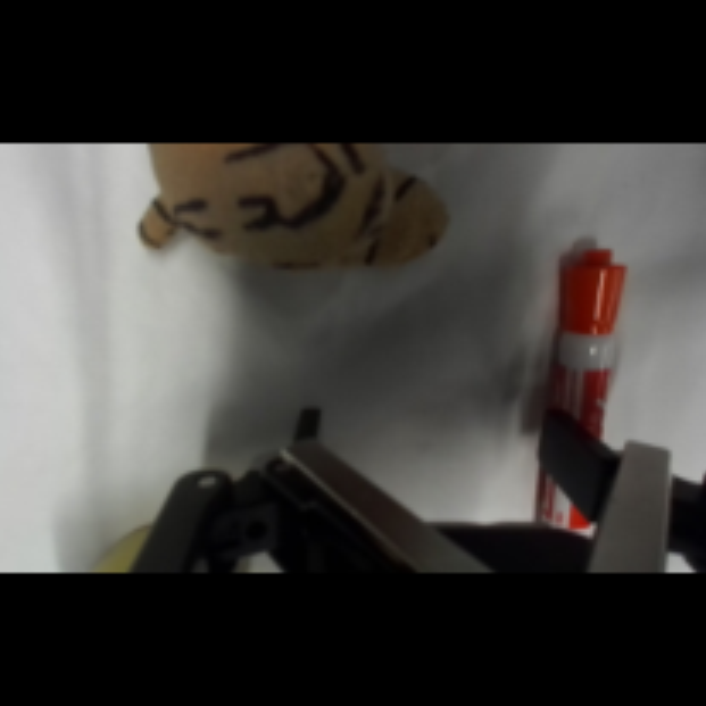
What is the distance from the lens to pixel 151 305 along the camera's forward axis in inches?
5.85

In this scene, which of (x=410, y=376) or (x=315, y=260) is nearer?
(x=315, y=260)

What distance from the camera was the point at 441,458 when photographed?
0.168m

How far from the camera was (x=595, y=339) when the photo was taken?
15.1 cm

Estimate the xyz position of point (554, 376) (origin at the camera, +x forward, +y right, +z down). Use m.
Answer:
(0.163, 0.079, 0.009)

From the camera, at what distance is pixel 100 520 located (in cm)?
16.6

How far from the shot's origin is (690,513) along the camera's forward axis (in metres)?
0.099

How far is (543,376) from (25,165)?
0.198m

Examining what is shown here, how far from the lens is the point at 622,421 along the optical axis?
168 millimetres

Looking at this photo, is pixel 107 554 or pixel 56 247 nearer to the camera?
pixel 56 247

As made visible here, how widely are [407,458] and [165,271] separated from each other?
4.58 inches

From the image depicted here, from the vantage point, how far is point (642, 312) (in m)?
0.159

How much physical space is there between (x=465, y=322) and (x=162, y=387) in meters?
0.117

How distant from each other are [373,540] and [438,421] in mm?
91

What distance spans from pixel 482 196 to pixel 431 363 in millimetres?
62

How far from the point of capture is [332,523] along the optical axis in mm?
89

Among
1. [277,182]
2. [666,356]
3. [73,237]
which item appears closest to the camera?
[277,182]

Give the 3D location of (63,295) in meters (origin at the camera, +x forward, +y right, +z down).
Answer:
(0.146, -0.103, -0.021)

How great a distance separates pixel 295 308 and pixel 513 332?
3.27 inches

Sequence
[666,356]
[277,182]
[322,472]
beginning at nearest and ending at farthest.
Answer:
[277,182] < [322,472] < [666,356]

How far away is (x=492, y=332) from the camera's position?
0.158 metres

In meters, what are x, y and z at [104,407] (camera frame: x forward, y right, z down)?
(0.156, -0.095, 0.021)

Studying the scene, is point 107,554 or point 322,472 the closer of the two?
point 322,472
